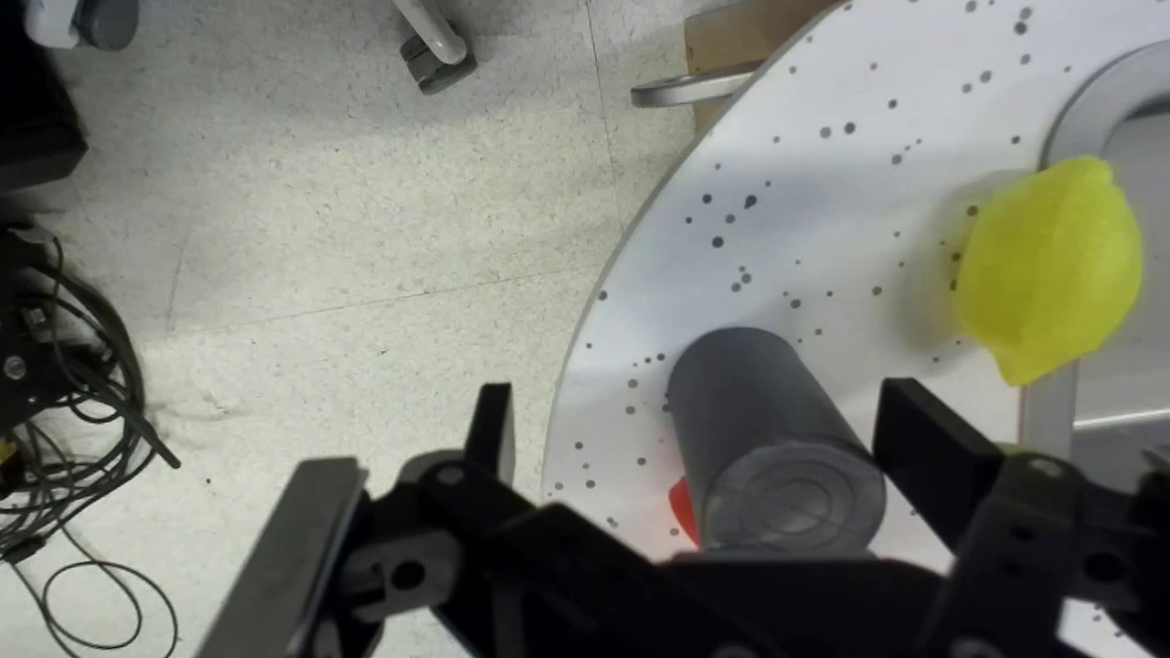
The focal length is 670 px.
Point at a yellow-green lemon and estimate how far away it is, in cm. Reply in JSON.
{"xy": [1052, 269], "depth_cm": 16.0}
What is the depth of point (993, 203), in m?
0.18
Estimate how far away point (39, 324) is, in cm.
78.2
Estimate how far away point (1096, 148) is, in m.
0.18
